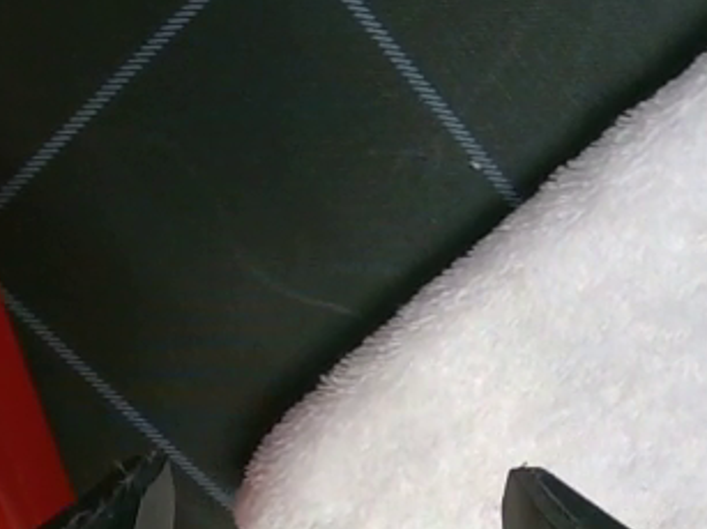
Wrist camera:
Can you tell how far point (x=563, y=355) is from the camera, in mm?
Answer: The depth is 215 mm.
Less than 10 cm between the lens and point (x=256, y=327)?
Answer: No.
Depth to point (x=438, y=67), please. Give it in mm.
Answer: Around 205 mm.
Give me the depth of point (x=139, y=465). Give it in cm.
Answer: 13.4 cm.
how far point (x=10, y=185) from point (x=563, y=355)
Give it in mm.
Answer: Around 134 mm.
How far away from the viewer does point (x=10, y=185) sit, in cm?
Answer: The depth is 20.7 cm.
